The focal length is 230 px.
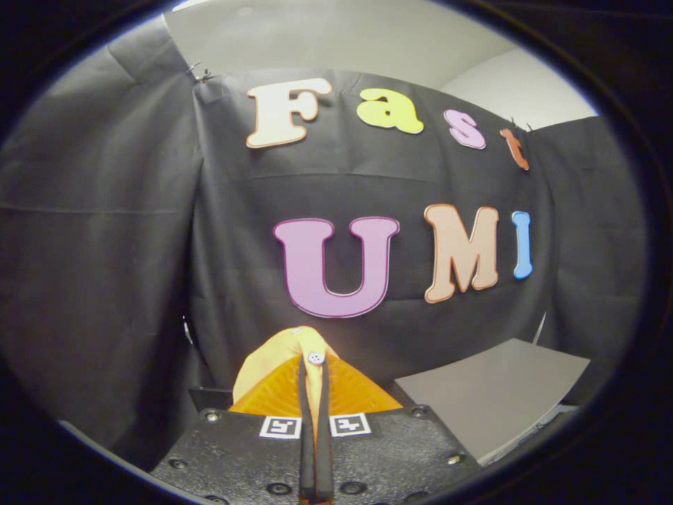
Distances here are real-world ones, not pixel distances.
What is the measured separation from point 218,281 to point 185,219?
0.192 metres

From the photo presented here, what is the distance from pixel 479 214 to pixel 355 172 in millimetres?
411

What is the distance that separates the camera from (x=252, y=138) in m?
0.522

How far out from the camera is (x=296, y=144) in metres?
0.542

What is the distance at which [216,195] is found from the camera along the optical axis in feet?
1.698

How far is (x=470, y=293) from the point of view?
61.1 centimetres

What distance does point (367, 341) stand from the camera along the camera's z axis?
22.74 inches

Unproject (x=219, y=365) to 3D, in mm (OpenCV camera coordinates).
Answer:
(-273, 307, 433)

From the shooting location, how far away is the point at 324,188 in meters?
0.552

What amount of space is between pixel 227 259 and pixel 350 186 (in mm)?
377

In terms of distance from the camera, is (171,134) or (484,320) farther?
(484,320)

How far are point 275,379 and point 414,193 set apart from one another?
0.598 meters

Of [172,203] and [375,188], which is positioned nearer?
[172,203]

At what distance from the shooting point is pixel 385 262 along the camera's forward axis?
0.564 metres

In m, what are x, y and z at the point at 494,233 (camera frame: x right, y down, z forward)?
(0.522, -0.078, 0.624)

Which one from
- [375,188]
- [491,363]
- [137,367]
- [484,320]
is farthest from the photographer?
[484,320]

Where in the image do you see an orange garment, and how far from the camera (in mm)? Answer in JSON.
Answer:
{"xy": [283, 382], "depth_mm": 91}

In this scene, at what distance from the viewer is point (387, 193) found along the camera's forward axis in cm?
56.7
